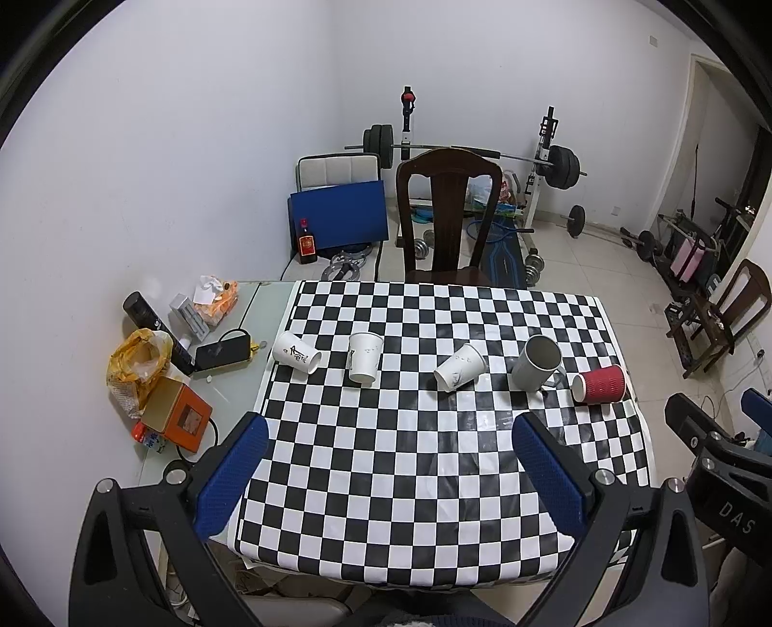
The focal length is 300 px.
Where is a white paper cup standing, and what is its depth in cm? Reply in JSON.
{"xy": [365, 358], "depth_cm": 55.7}
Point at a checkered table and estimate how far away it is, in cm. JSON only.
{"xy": [410, 458], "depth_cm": 48.7}
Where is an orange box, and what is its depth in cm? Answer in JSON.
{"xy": [179, 420], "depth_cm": 43.5}
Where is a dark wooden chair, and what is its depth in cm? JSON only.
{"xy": [447, 217], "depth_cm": 108.3}
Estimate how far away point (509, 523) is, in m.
0.398
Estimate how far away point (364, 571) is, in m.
0.359
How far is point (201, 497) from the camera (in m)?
0.063
